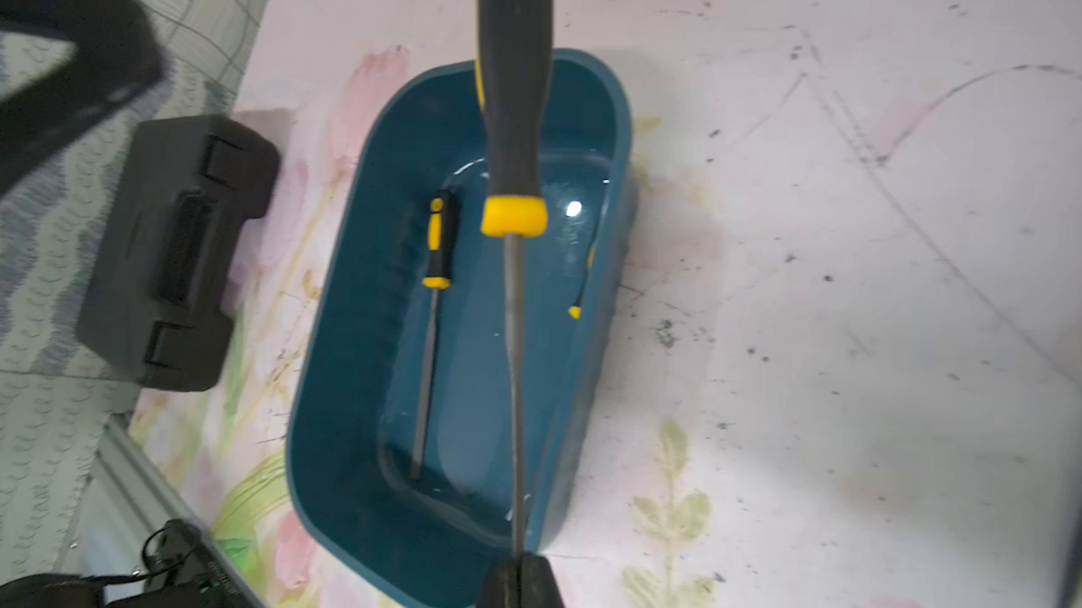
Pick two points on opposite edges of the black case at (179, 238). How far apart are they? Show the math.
Real size ≈ 22.4 cm
Opposite edges: (138, 382), (215, 115)
Apparent size = √((215 − 138)² + (382 − 115)²) = 278 px
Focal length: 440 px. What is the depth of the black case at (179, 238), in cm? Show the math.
Depth = focal length × real size / apparent size = 440 × 22.4 / 278 = 35.5 cm
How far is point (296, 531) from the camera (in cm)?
32.9
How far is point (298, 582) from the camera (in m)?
0.32
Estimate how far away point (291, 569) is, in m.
0.33
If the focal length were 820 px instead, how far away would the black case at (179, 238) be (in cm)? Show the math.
Depth = focal length × real size / apparent size = 820 × 22.4 / 278 = 66.1 cm
